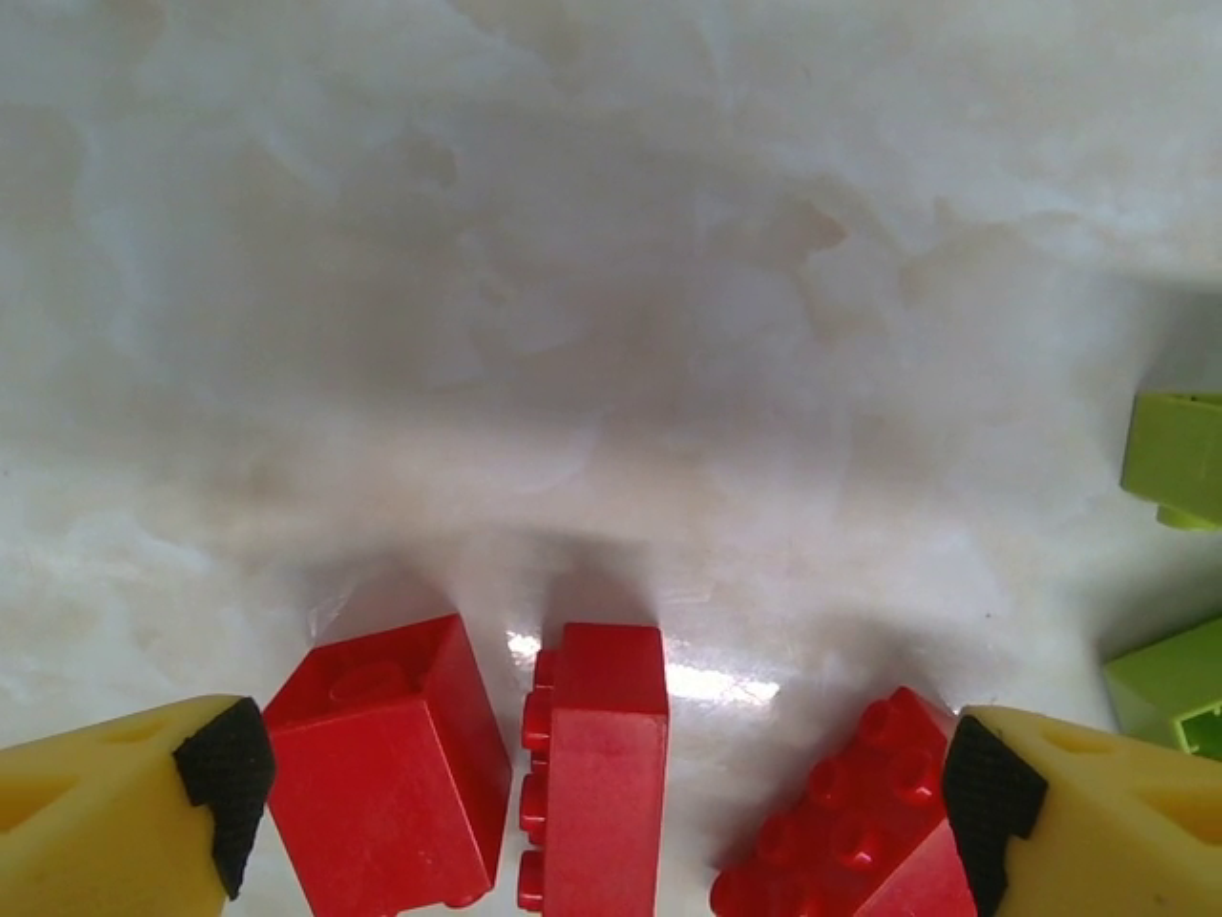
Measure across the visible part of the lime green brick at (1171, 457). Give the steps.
Physical span ~ 2.4 cm
Endpoints: (1171, 394), (1171, 524)
Span in the image = 524 - 394 = 130 px
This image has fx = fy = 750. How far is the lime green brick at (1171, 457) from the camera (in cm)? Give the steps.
Distance from the camera = focal length * physical span / span in the image = 750 * 2.4 / 130 = 13.8 cm
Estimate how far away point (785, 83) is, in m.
0.127
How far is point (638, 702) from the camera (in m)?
0.122
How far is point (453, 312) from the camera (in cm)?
13.6
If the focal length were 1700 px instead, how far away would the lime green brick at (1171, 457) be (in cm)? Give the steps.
Distance from the camera = focal length * physical span / span in the image = 1700 * 2.4 / 130 = 31.4 cm
